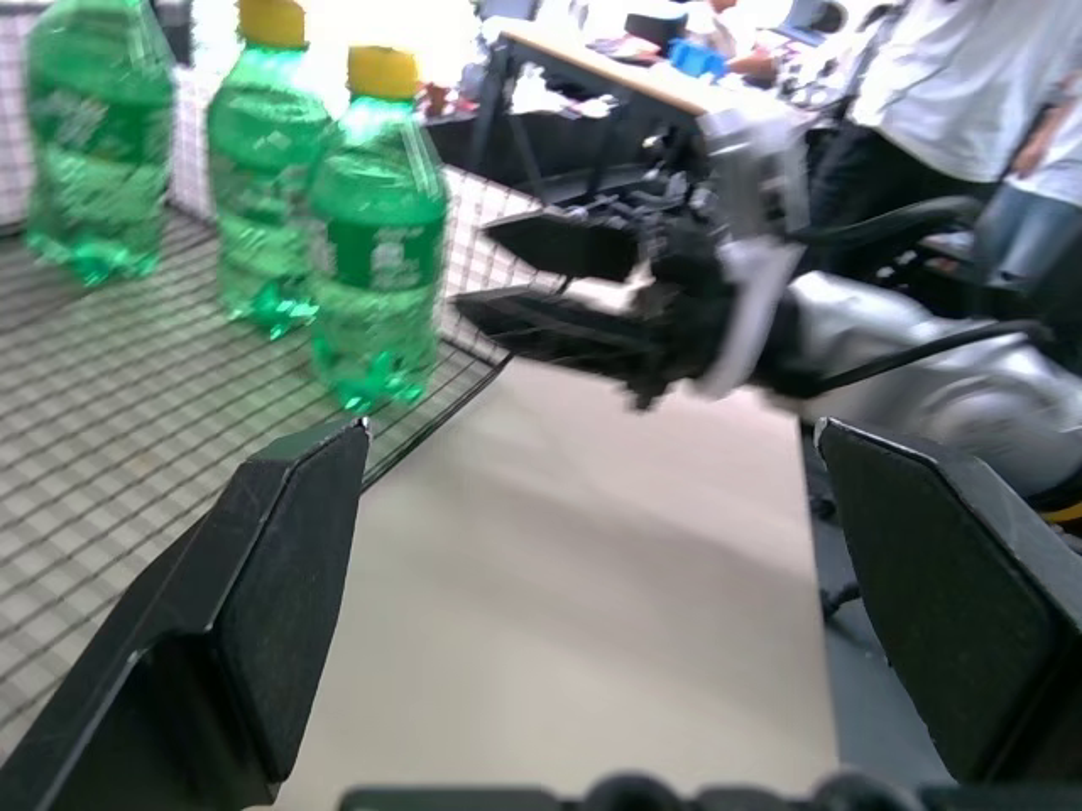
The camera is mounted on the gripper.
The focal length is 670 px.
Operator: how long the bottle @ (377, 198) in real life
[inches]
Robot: Approximately 6.2 inches.
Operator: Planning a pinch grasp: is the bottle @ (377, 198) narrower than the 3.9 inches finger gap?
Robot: yes
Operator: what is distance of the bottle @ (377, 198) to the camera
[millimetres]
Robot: 269 millimetres.
